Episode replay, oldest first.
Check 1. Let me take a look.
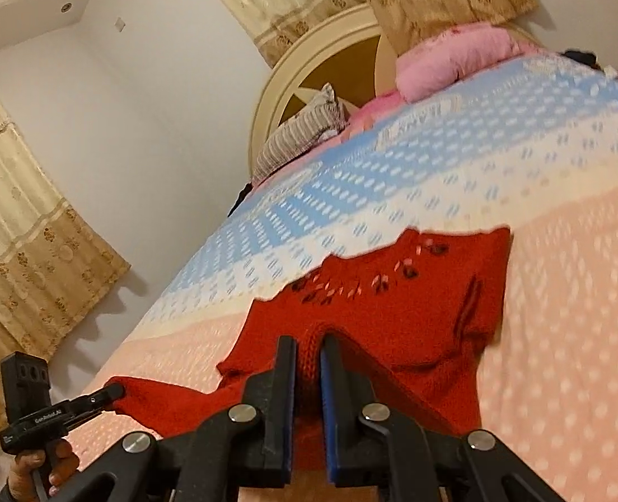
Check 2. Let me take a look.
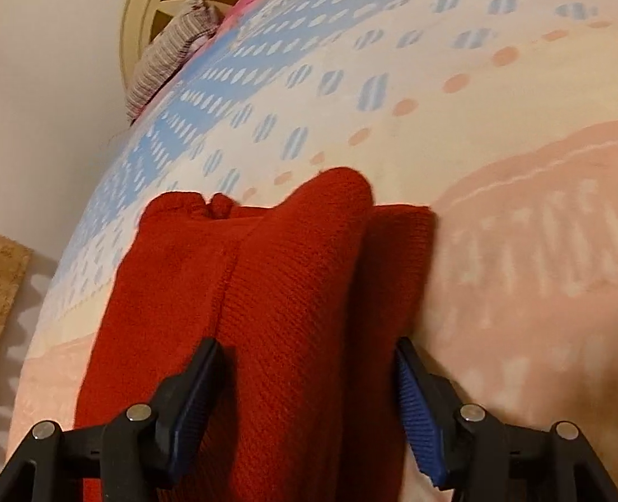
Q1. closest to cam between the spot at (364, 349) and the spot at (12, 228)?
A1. The spot at (364, 349)

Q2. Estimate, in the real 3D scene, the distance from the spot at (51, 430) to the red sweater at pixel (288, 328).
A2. 7.3cm

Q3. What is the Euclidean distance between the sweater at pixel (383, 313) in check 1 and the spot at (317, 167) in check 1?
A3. 99.9cm

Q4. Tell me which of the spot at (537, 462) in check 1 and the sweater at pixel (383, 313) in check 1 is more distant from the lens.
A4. The sweater at pixel (383, 313) in check 1

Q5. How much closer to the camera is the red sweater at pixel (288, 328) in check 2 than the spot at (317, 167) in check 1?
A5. 120.7cm

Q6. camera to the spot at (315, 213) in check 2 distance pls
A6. 11.3cm

